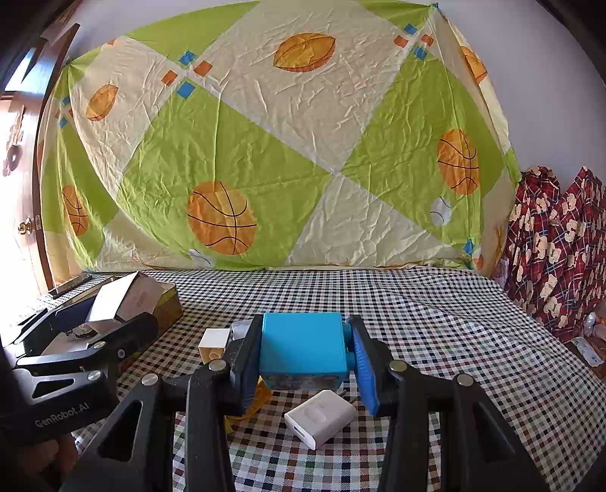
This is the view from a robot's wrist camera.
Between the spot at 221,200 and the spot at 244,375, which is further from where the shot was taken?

the spot at 221,200

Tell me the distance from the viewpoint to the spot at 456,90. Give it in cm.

36.9 centimetres

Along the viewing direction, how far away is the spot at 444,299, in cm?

36.3 centimetres

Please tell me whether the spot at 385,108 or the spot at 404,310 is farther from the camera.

the spot at 385,108

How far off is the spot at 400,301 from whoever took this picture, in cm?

36.4 centimetres

